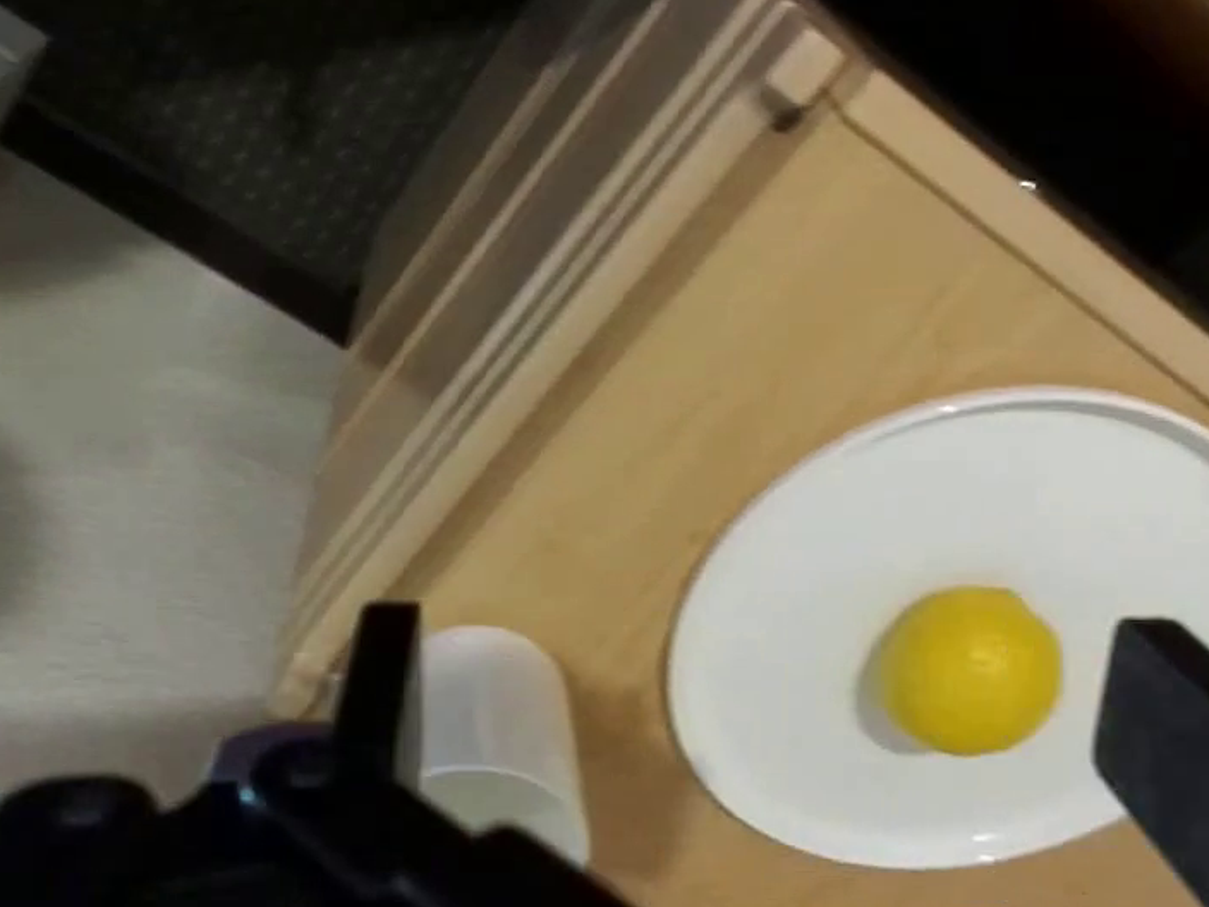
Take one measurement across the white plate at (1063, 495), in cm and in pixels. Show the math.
Actual size ≈ 26.5 cm
Edges: (751, 824), (1196, 425)
Apparent size = √((1196 − 751)² + (824 − 425)²) = 598 px
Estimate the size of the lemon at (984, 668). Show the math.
Actual size ≈ 7.2 cm
Edges: (879, 681), (1060, 660)
Apparent size = √((1060 − 879)² + (681 − 660)²) = 182 px
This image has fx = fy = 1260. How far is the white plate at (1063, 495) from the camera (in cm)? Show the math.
Depth = focal length × actual size ÷ apparent size = 1260 × 26.5 ÷ 598 = 55.8 cm
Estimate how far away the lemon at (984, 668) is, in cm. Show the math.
Depth = focal length × actual size ÷ apparent size = 1260 × 7.2 ÷ 182 = 49.8 cm
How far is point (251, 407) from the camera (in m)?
0.99
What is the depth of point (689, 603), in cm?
53.7
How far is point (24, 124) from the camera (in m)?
1.10
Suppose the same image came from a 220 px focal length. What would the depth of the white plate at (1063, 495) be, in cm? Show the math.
Depth = focal length × actual size ÷ apparent size = 220 × 26.5 ÷ 598 = 9.7 cm
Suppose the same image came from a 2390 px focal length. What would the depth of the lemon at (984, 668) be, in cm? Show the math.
Depth = focal length × actual size ÷ apparent size = 2390 × 7.2 ÷ 182 = 94.5 cm
